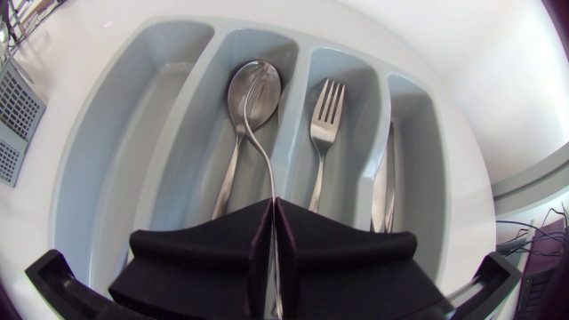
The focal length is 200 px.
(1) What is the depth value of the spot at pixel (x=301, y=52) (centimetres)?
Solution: 13.7 cm
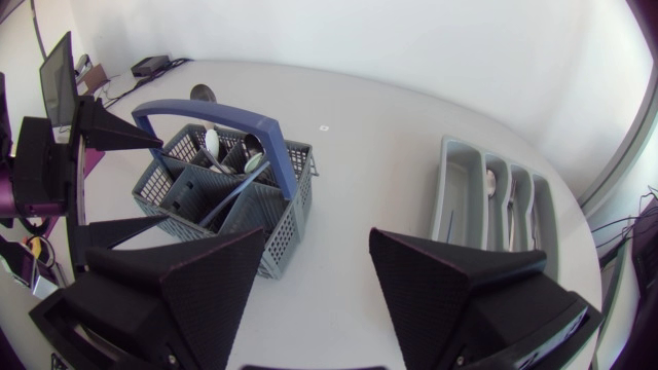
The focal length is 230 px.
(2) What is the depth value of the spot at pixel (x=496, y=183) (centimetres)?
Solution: 37.0 cm
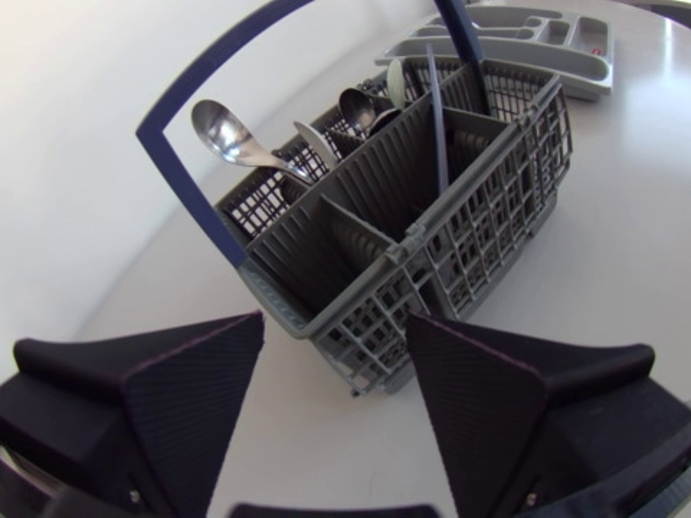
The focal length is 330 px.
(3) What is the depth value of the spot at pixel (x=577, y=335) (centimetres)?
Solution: 17.3 cm
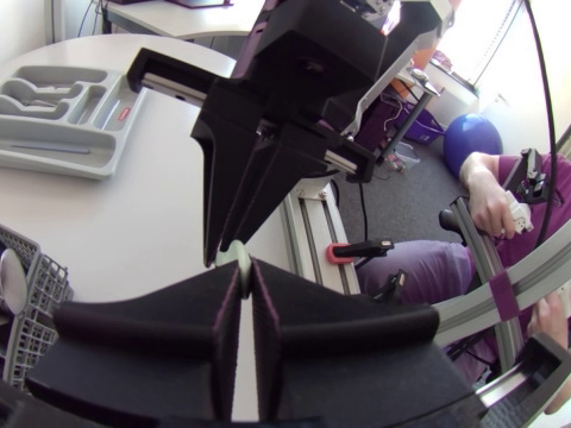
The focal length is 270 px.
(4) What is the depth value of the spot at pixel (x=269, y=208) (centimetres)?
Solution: 14.2 cm
